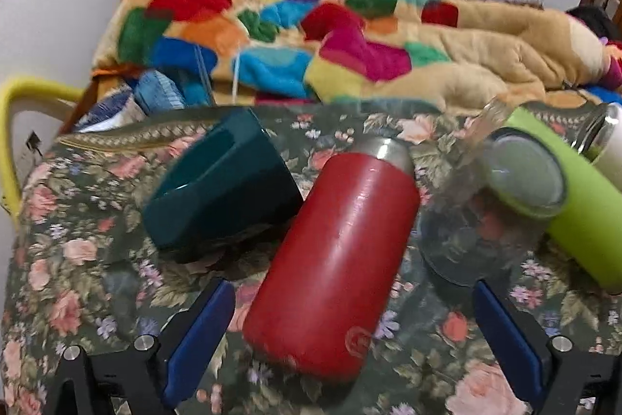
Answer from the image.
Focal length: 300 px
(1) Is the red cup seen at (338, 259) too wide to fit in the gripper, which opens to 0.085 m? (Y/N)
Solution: N
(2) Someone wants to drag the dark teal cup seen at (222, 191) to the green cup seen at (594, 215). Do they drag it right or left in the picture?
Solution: right
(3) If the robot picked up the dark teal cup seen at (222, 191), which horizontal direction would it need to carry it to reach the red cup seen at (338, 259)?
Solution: right
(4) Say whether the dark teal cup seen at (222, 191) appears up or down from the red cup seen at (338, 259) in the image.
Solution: up
